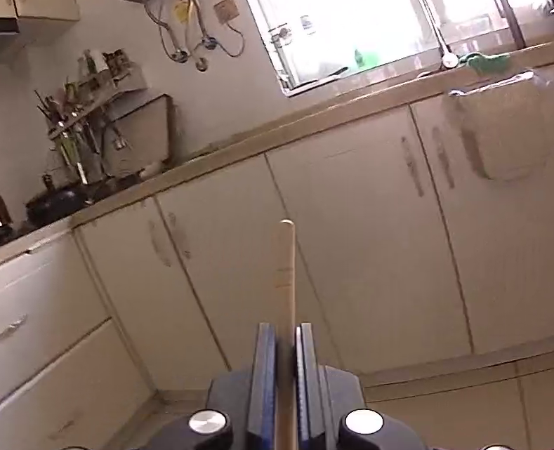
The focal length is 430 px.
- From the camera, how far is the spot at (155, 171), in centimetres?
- 158cm, roughly.
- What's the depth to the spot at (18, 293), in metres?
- It's 1.10m away.
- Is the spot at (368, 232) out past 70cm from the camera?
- Yes.
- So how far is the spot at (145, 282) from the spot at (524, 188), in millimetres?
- That's roughly 1111mm.
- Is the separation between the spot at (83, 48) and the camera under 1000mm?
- No.
